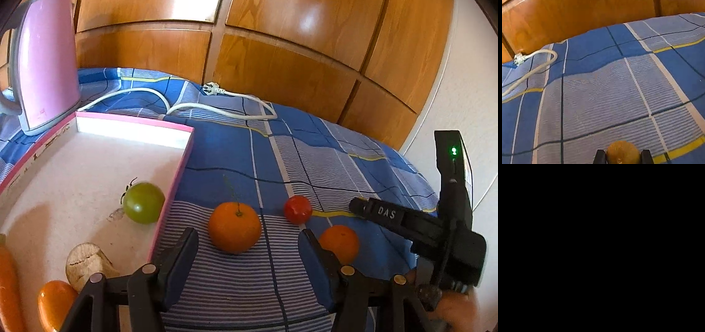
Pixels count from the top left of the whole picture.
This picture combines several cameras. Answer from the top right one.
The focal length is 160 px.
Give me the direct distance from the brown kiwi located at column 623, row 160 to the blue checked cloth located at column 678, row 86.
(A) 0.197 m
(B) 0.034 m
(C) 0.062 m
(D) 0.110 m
(D) 0.110 m

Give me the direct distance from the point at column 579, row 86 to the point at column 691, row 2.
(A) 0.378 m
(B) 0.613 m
(A) 0.378 m

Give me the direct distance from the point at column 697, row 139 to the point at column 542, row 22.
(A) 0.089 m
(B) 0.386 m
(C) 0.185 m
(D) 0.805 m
(B) 0.386 m

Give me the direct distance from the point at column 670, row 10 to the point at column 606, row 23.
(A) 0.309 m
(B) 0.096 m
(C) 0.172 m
(C) 0.172 m

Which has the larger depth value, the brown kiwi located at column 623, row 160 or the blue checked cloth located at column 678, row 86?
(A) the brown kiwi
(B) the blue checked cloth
(B) the blue checked cloth

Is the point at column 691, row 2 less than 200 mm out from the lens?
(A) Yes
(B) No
(B) No

